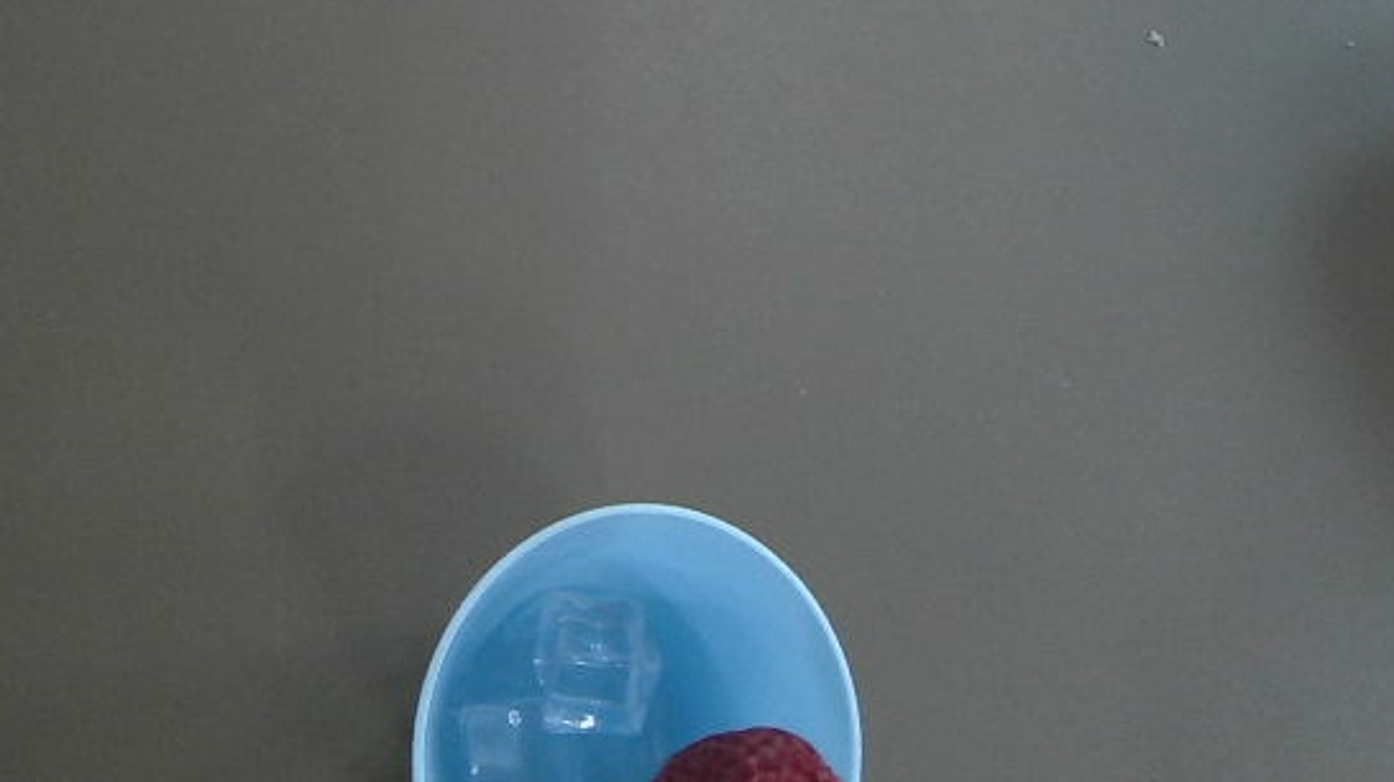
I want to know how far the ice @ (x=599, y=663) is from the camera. 26.9 cm
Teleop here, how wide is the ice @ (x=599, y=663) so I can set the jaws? 2.8 cm
